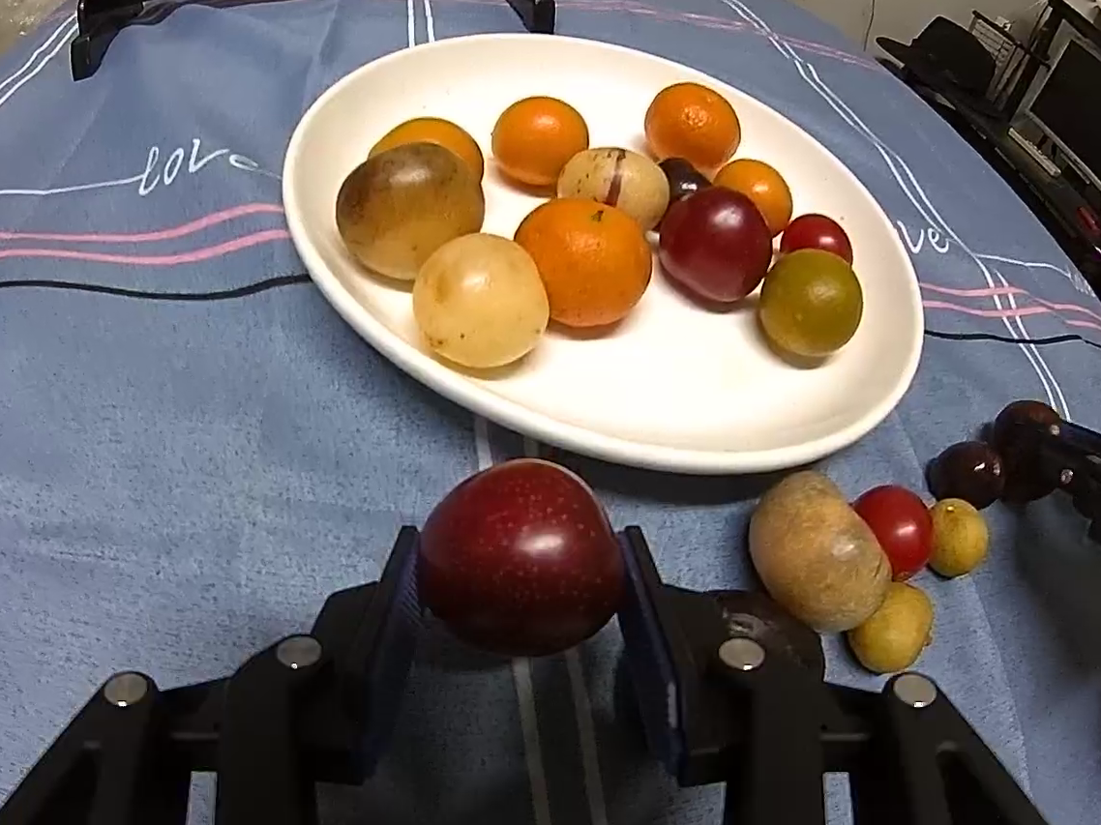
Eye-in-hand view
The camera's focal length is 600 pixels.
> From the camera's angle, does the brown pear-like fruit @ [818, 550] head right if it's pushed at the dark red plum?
No
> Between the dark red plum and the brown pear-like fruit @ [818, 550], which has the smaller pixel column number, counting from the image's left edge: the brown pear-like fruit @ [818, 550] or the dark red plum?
The dark red plum
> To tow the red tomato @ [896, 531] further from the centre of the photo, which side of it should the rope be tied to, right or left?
Right
